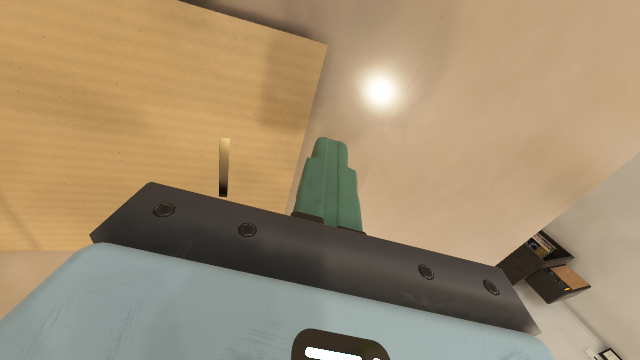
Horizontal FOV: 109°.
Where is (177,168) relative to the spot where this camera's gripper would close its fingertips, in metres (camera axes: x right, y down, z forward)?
(-0.108, 0.010, 0.014)

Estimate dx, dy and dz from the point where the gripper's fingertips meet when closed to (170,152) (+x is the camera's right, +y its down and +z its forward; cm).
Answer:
(-10.7, 0.0, 0.5)

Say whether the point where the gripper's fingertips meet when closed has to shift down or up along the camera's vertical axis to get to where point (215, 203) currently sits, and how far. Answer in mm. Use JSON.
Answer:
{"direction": "down", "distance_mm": 25}

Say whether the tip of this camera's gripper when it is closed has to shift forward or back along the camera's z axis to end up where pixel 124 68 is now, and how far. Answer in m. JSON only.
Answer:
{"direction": "back", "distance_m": 0.030}

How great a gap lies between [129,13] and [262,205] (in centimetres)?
14.6

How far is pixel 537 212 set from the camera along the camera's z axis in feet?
1.395

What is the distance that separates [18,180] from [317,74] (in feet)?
0.666

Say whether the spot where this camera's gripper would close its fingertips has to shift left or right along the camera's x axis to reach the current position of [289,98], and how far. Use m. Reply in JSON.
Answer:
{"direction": "left", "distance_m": 0.026}

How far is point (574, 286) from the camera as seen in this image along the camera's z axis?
1.615 metres

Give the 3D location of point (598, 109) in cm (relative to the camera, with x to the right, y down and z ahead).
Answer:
(32.9, -8.3, 27.1)

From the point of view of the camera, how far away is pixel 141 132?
0.473 feet

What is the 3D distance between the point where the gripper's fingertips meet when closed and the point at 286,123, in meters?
0.037

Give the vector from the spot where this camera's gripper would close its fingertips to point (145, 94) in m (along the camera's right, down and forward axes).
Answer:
(-0.105, -0.031, -0.020)

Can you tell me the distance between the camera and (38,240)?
0.591 feet

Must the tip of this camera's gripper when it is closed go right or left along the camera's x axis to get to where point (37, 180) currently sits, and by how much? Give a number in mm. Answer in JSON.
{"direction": "left", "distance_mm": 190}

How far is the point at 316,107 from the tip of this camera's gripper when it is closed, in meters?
0.044

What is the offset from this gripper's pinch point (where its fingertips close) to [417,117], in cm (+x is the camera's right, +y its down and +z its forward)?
(8.2, -3.8, 5.5)

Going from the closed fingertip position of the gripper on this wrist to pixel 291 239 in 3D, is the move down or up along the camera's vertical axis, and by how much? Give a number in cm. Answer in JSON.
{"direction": "down", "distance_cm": 3.4}

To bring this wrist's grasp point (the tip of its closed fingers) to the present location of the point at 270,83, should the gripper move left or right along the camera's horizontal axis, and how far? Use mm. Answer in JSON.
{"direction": "left", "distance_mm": 36}

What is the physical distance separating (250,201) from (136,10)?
137mm
